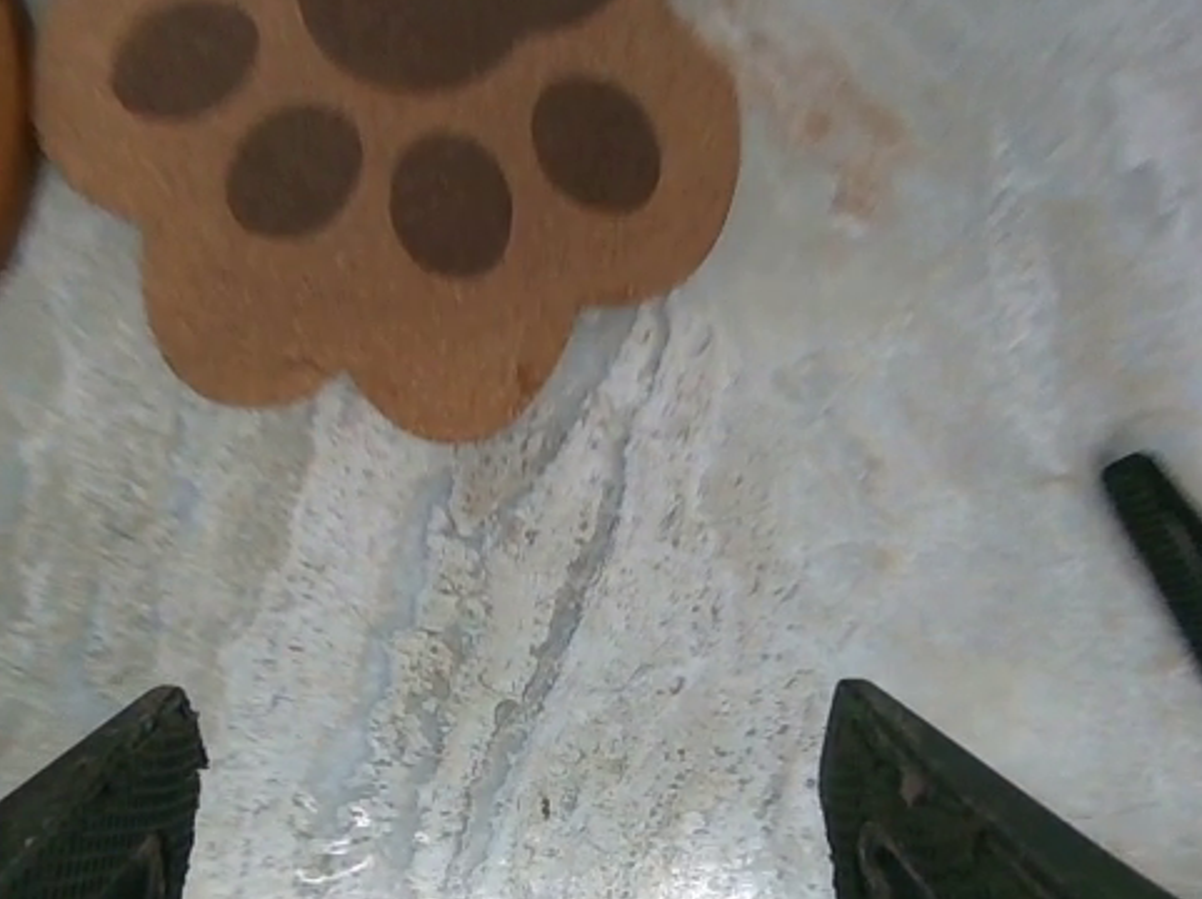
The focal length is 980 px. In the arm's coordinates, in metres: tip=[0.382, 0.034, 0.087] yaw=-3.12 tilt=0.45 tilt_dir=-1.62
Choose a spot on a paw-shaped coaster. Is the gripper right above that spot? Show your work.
Paw-shaped coaster: pixel (391, 121)
Spot straight below the gripper: (495, 579)
Gap right in the picture ≈ -0.017 m
Gap up in the picture ≈ 0.078 m
Picture right, in the arm's axes = (cos(yaw), sin(yaw)) = (cos(-3.12), sin(-3.12)) = (-1.000, -0.022)
Picture up, in the arm's axes = (-sin(yaw), cos(yaw)) = (0.022, -1.000)
Move = gap right × picture right + gap up × picture up = -0.017 × (-1.000, -0.022) + 0.078 × (0.022, -1.000) = (0.019, -0.078) m
New position = tip + move = (0.382, 0.034) + (0.019, -0.078) = (0.401, -0.044) m
Distance to move = √(0.019² + (-0.078)²) = 0.080 m
Lined up (within 0.02 m)? 0.080 ≥ 0.02, so no
